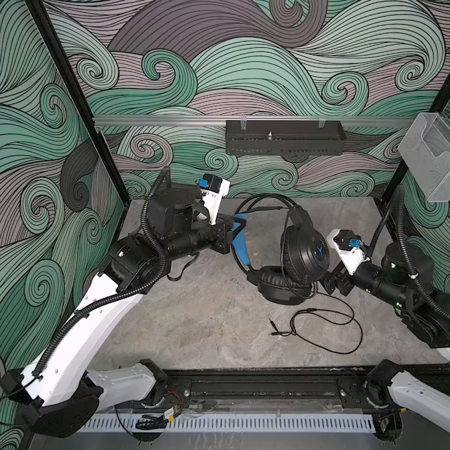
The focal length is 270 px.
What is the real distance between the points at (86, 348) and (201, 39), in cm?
84.0
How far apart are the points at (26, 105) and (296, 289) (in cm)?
81.6
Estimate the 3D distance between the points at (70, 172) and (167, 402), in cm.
76.0
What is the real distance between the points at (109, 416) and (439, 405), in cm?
77.3
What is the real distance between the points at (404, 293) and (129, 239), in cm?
47.5
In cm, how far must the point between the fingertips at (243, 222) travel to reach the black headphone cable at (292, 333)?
45.4
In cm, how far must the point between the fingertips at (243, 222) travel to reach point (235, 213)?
3.6
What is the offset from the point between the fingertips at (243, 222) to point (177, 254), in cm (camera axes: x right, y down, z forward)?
-11.2, 5.5, -13.5
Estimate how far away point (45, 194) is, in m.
0.78
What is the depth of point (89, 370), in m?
0.50
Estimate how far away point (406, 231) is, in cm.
114.7
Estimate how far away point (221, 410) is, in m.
0.73
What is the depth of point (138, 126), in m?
1.02
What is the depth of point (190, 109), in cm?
96.7
